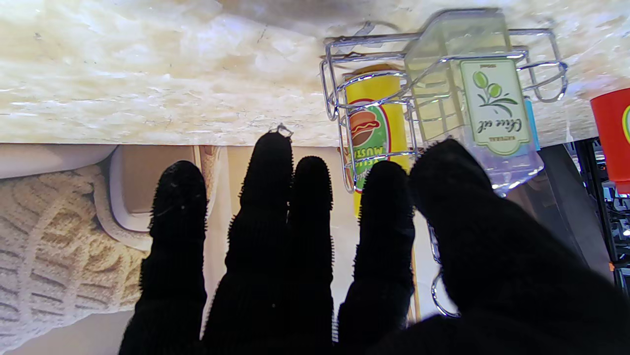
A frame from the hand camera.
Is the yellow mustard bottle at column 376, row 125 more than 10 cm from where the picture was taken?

Yes.

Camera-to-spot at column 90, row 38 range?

About 14.8 cm.

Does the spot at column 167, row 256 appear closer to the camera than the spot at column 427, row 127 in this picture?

Yes.

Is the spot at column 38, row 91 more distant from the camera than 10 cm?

Yes.

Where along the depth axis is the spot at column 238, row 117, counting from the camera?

About 29.5 cm.

